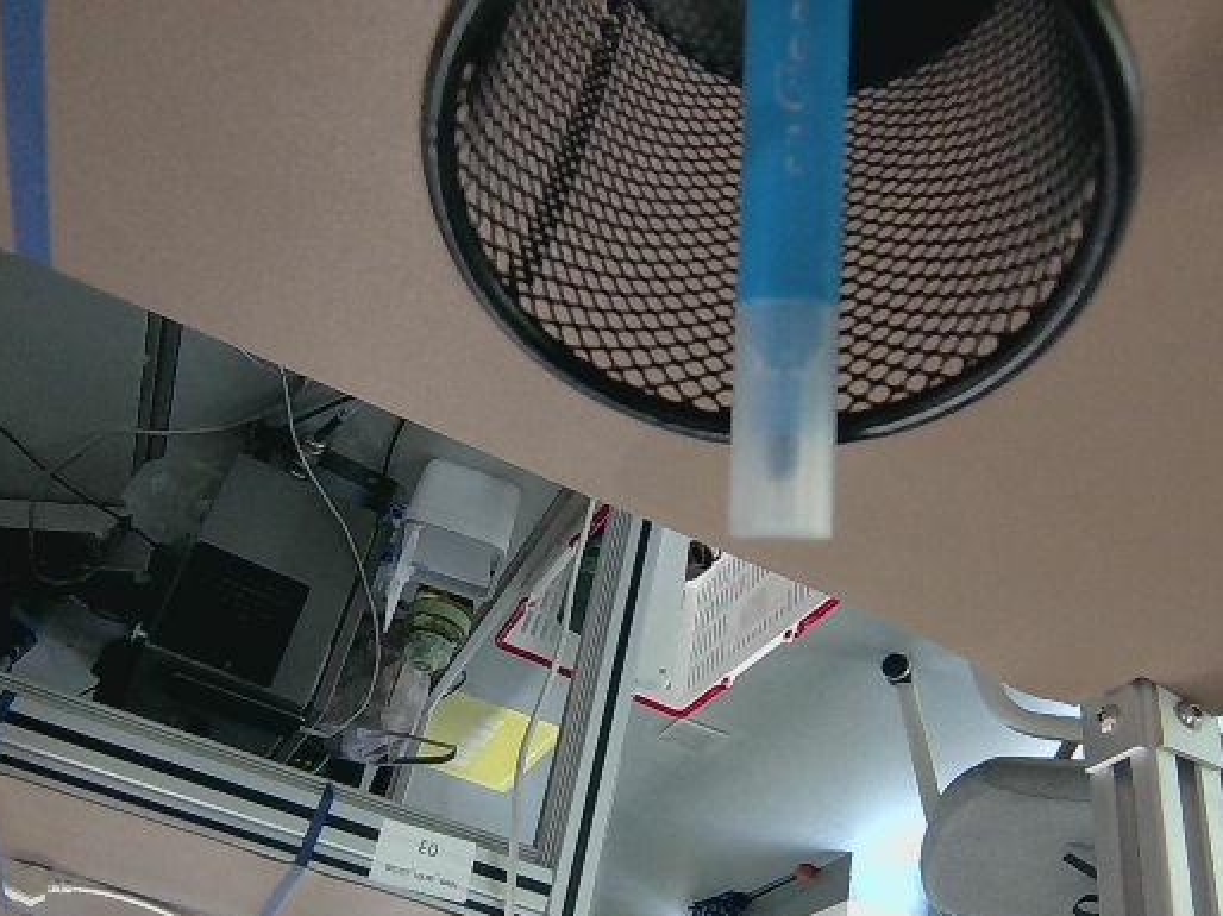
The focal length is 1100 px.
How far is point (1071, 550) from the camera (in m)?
0.343
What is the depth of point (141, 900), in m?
1.041
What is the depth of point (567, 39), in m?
0.188
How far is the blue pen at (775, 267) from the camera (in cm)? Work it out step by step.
Physical span ~ 1.5 cm
Opposite edges: (741, 266), (838, 270)
Span in the image = sqrt((838 - 741)**2 + (270 - 266)**2) = 97 px
Distance = focal length * physical span / span in the image = 1100 * 1.5 / 97 = 17.0 cm
